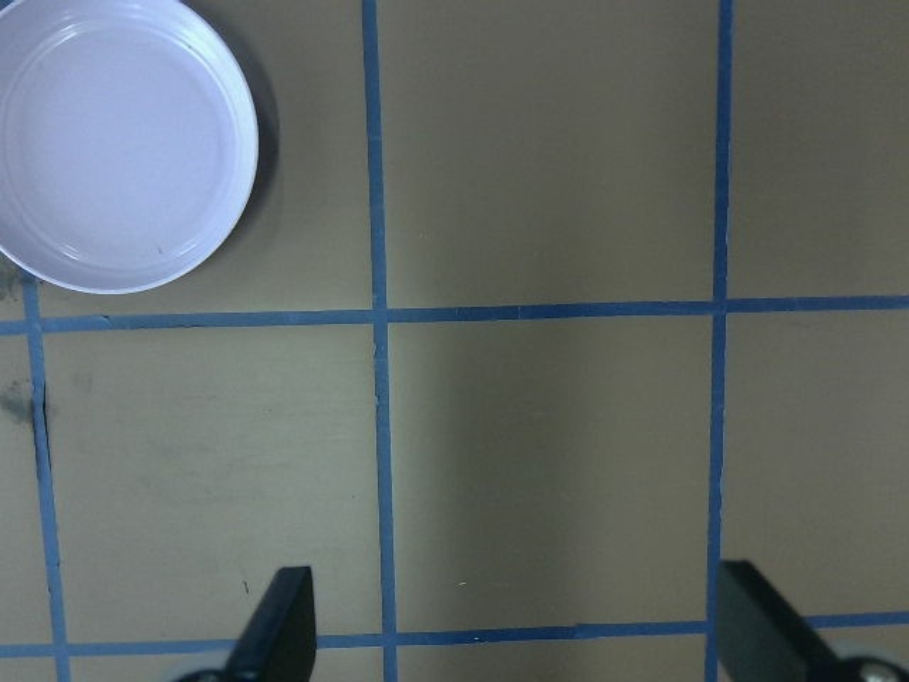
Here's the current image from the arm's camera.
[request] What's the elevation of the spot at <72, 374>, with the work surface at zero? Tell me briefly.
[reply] It's 0.0 centimetres up.
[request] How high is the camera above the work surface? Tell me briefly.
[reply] It's 46.3 centimetres up.
